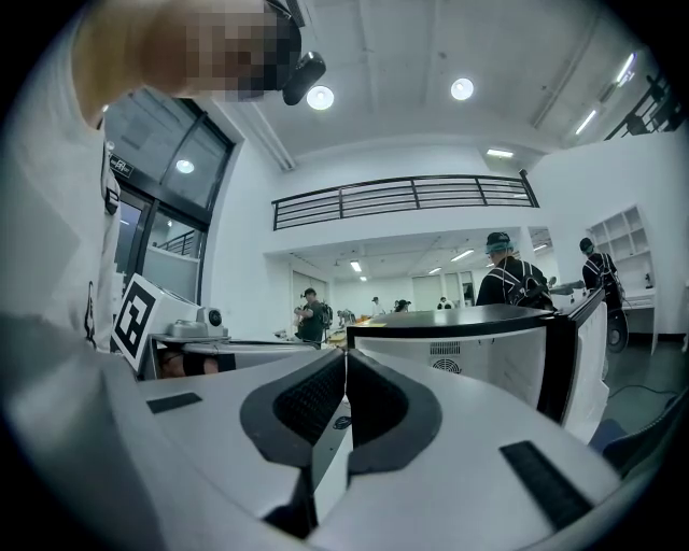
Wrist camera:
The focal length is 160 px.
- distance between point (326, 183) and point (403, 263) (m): 3.05
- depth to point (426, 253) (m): 4.06
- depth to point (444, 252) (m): 3.99
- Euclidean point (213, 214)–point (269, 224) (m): 1.28
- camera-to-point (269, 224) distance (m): 3.41
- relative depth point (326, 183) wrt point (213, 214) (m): 1.10
